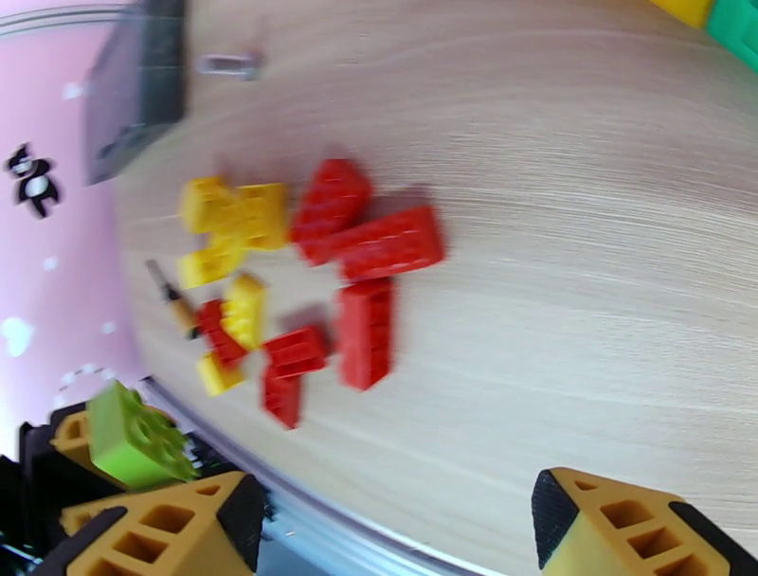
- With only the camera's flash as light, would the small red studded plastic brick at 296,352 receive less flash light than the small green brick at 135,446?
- yes
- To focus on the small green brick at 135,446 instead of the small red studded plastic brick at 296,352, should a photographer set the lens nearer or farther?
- nearer
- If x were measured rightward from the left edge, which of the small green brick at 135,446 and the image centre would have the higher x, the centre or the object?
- the centre
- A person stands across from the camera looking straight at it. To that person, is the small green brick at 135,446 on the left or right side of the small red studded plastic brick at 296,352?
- right
